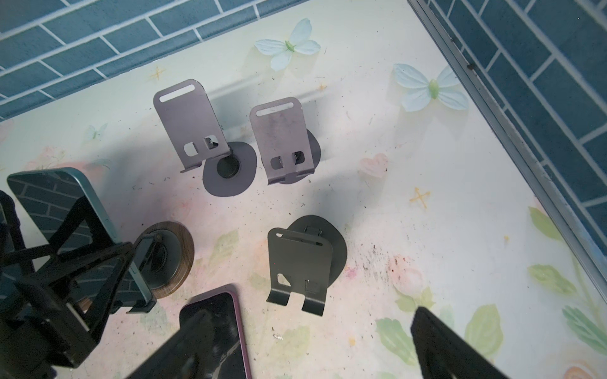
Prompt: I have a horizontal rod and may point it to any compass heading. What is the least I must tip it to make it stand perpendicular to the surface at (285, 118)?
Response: About 47 degrees.

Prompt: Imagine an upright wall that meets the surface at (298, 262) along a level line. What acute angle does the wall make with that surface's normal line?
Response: About 50 degrees.

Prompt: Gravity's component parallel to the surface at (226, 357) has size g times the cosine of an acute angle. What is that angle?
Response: About 88 degrees.

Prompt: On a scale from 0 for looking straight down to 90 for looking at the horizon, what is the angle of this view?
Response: About 22 degrees.

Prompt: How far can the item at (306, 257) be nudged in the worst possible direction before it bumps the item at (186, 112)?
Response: About 0.09 m.

